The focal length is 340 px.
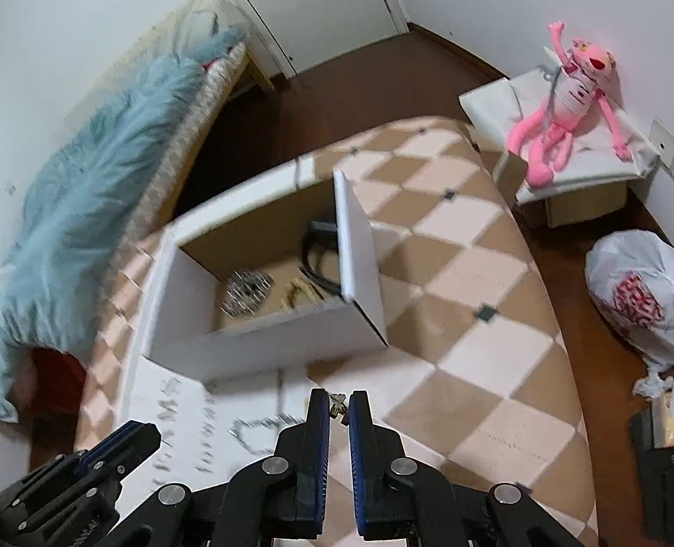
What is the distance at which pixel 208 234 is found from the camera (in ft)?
0.97

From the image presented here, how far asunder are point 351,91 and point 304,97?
1.106 ft

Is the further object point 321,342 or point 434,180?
point 434,180

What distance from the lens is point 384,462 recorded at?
0.234ft

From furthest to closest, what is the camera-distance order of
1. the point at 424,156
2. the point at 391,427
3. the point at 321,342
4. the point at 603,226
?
the point at 603,226 > the point at 424,156 > the point at 321,342 > the point at 391,427

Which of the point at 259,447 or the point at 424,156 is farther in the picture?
the point at 424,156

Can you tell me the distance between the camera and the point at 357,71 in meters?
1.73

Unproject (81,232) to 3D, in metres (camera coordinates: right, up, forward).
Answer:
(-0.482, 0.094, 0.499)

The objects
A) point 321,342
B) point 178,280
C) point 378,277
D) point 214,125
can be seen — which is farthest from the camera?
point 214,125

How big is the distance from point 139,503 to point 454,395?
1.036 feet

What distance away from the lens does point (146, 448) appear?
0.16 metres

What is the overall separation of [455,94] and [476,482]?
4.674ft

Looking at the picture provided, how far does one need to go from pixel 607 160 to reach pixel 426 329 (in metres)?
0.64

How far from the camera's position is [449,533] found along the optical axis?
4.5cm

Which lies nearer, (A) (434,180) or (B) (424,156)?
(A) (434,180)

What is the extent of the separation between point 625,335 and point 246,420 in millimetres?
637

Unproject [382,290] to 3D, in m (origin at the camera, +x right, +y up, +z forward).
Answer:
(0.035, -0.013, 0.259)

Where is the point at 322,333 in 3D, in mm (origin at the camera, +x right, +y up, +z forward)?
(-9, -38, 209)

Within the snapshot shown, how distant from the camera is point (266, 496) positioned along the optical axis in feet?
0.20

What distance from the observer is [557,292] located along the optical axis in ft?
1.98

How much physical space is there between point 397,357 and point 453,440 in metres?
0.07

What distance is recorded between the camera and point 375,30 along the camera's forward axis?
1.89 meters

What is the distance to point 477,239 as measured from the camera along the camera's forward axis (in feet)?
0.81
